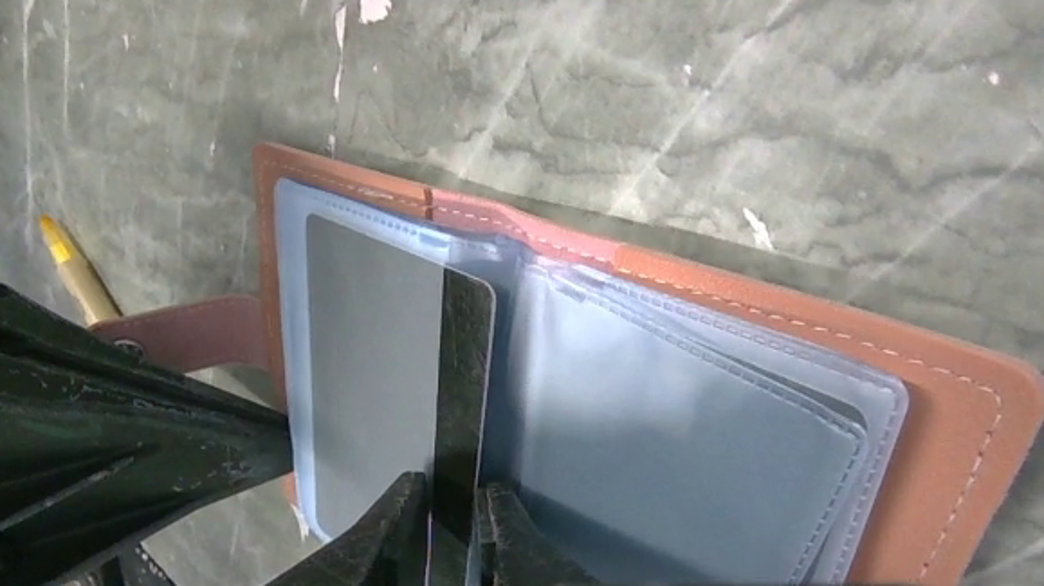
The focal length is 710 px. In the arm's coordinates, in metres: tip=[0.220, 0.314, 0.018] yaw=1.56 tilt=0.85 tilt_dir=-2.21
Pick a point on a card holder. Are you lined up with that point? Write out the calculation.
Card holder: at (954, 424)
Going straight down, the gripper lands at: (465, 480)
Error right in the picture ≈ 0.080 m
Error up in the picture ≈ 0.038 m
Picture right, in the arm's axes = (cos(yaw), sin(yaw)) = (cos(1.56), sin(1.56)) = (0.011, 1.000)
Picture up, in the arm's axes = (-sin(yaw), cos(yaw)) = (-1.000, 0.011)
Move = error right × picture right + error up × picture up = 0.080 × (0.011, 1.000) + 0.038 × (-1.000, 0.011) = (-0.037, 0.080) m
New position = tip + move = (0.220, 0.314) + (-0.037, 0.080) = (0.183, 0.394) m
Length of the move = √((-0.037)² + 0.080²) = 0.088 m
Lined up (within 0.02 m)? 0.088 ≥ 0.02, so no
